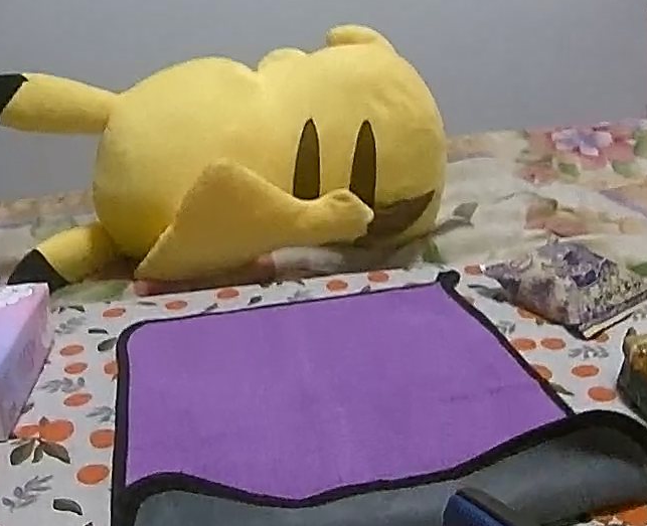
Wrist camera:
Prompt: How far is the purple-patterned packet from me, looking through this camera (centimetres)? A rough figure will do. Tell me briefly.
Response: Looks like 61 cm.

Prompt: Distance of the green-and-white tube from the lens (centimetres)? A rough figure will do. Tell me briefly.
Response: I can't answer that: there isn't a green-and-white tube in the photo.

